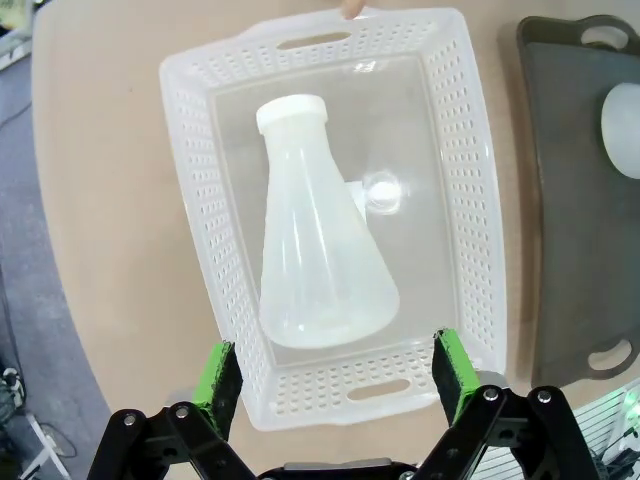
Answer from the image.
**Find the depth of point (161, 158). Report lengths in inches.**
11.5 inches

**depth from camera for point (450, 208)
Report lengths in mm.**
300 millimetres

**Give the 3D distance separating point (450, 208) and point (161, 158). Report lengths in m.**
0.256 metres

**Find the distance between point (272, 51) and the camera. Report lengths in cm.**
22.0 centimetres

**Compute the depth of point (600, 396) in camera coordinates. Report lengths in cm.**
36.4 centimetres

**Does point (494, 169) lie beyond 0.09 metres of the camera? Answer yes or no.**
yes

